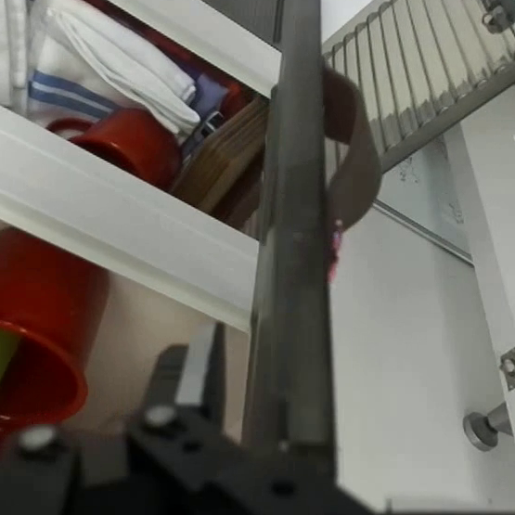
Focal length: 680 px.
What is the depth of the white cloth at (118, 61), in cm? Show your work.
Physical span ≈ 11.6 cm
Endpoints: (29, 53), (178, 67)
Span in the image = √((178 - 29)² + (67 - 53)²) = 150 px
Depth = focal length × physical span / span in the image = 680 × 11.6 / 150 = 52.6 cm
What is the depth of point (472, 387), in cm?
106.8
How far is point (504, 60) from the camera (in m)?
0.352
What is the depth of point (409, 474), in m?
0.878
